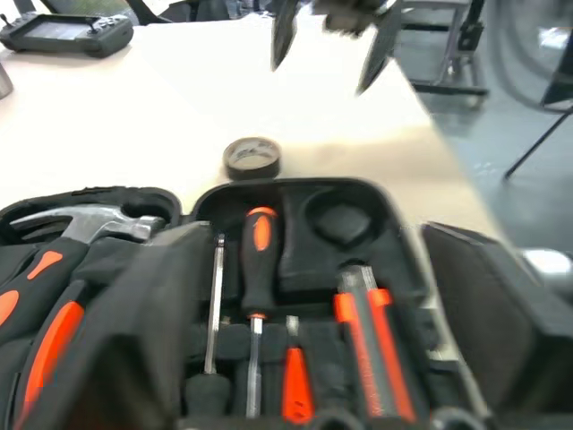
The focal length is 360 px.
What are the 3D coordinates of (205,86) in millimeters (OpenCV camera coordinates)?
(-102, -168, 451)

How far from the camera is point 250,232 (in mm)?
241

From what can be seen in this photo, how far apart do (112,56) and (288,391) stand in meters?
0.580

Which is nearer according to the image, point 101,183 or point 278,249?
point 278,249

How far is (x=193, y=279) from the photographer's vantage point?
89 millimetres

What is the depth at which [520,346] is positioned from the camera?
0.213ft

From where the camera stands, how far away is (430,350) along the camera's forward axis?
0.181m

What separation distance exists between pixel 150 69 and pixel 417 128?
378mm

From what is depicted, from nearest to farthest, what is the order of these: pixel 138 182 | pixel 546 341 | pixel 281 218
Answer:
pixel 546 341 < pixel 281 218 < pixel 138 182

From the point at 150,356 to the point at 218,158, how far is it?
28.8cm

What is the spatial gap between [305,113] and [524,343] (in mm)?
353

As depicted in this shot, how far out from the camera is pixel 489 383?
7.3 centimetres

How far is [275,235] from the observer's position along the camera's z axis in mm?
238

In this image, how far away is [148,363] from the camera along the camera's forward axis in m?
0.066

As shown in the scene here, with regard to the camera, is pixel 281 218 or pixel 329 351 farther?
pixel 281 218

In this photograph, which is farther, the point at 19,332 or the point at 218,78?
the point at 218,78

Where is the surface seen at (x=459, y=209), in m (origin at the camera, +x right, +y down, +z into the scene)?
(0.138, -0.006, 0.277)

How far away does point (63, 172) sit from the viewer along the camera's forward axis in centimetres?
34.1

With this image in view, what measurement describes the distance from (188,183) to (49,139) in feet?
0.646

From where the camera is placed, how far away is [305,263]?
0.221 metres

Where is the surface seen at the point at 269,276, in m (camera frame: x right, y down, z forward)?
(-0.010, 0.036, 0.215)

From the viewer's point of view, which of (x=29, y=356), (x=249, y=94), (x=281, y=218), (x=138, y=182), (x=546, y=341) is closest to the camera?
(x=546, y=341)

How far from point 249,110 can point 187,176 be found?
12.3 centimetres
